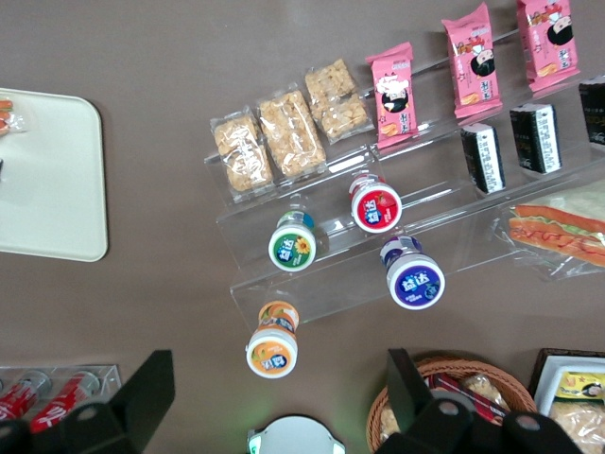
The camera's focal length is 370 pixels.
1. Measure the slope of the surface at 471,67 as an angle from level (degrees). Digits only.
5
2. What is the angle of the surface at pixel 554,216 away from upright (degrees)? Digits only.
19
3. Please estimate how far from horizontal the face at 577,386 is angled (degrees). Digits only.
2
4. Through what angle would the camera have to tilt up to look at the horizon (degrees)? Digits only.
73
